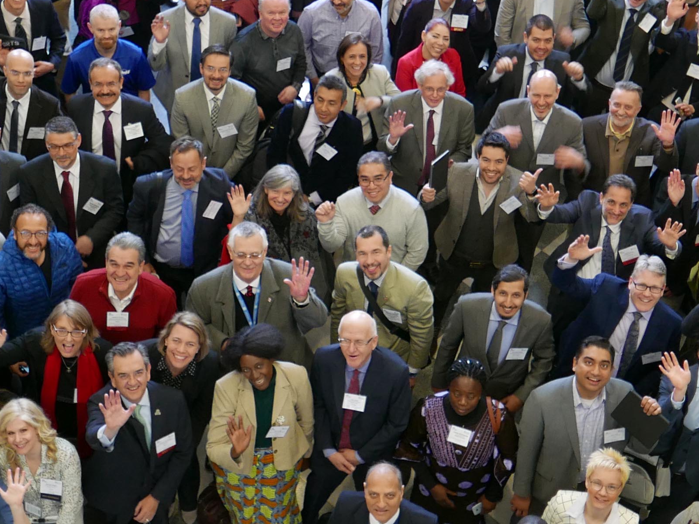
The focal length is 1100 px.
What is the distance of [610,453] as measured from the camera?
464 centimetres

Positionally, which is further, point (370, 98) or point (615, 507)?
point (370, 98)

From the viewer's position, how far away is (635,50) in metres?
7.46

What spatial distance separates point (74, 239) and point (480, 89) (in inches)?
119

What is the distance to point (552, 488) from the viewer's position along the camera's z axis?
17.0ft

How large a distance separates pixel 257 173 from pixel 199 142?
34.7 inches

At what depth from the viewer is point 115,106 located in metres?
6.36

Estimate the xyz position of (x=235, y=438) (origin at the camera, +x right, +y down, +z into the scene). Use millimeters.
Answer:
(-512, 796, 4999)

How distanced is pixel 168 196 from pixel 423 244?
1410 millimetres

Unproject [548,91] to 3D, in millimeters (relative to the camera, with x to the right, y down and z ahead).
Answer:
(1177, -1009, 6455)

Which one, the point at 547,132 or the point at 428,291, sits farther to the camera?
the point at 547,132

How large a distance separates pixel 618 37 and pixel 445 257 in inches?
86.7

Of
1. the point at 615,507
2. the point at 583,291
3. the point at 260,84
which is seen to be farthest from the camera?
the point at 260,84

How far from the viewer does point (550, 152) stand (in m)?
6.65

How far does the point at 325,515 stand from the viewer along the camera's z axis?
5995 millimetres

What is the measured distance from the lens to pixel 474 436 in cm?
495

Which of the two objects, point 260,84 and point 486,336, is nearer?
point 486,336

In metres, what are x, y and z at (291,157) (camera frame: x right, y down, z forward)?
(-0.35, -0.63, 6.64)

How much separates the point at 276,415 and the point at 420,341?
3.13ft

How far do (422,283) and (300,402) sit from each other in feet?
2.98

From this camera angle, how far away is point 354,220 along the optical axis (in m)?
5.86

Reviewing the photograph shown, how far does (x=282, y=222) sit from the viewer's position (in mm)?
5777

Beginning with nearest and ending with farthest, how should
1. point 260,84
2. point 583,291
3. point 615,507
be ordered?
point 615,507
point 583,291
point 260,84
